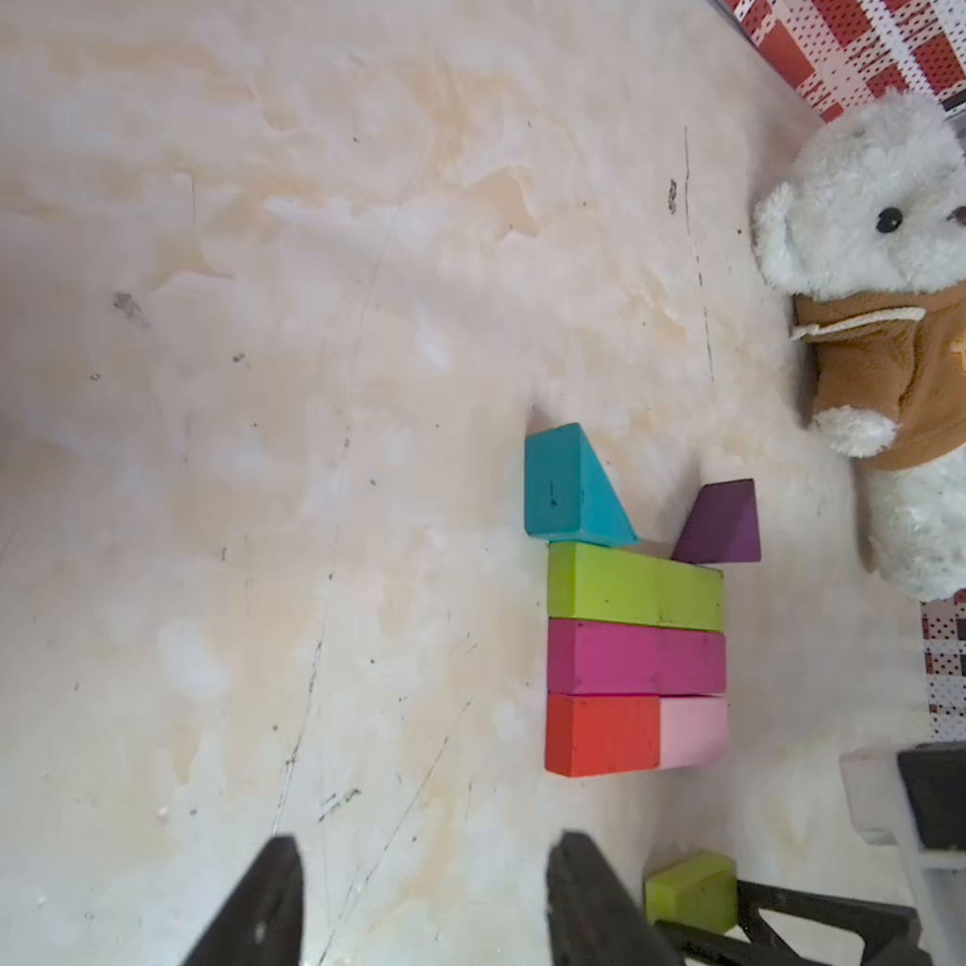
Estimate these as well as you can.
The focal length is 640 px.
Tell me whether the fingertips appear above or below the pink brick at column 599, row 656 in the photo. Below.
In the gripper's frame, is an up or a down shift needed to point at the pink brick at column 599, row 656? Down.
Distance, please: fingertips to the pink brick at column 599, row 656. 186 mm.
